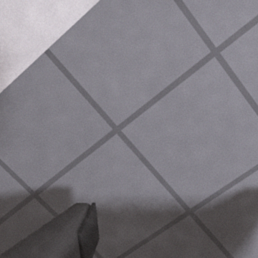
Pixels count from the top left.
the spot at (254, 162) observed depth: 13 cm
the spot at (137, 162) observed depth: 14 cm
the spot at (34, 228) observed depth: 16 cm
